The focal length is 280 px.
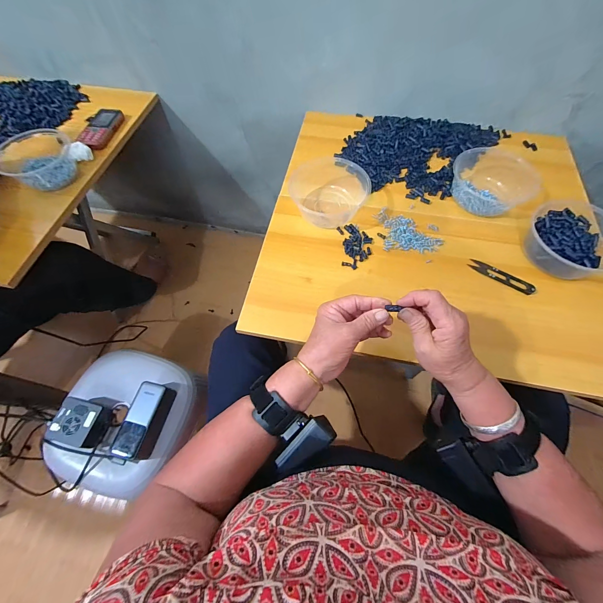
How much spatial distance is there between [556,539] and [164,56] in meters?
1.012

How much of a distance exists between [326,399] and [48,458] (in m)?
0.715

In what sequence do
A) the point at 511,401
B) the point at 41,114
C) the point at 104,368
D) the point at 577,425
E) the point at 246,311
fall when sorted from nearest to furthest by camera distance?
the point at 511,401, the point at 246,311, the point at 104,368, the point at 41,114, the point at 577,425

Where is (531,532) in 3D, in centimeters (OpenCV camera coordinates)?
(22.3, 22.4, 27.3)

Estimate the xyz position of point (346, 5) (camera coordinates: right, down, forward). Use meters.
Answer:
(0.079, -0.522, 0.497)

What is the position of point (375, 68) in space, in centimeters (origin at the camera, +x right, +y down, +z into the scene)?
(14.9, -47.1, 56.9)

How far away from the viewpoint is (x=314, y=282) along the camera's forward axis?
1.521ft

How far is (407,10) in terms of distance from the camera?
19.14 inches

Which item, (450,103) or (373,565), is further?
(450,103)

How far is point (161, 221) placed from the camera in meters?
1.182

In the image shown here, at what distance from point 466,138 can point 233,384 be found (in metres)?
0.674

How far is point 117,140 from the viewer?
0.616 metres

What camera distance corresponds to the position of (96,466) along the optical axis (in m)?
0.499

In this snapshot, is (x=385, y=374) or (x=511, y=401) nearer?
(x=511, y=401)

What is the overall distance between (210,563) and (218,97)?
0.842 metres

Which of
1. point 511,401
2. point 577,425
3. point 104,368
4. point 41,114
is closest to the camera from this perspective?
point 511,401

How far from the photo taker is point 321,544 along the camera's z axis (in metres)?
0.196

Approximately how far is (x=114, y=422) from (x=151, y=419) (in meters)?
0.112

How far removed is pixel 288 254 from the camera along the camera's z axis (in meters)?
0.486

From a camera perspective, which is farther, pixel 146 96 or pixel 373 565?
pixel 146 96

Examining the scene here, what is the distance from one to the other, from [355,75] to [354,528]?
2.444ft

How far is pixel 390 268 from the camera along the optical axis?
47.7 centimetres

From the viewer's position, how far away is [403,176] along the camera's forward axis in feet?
1.842
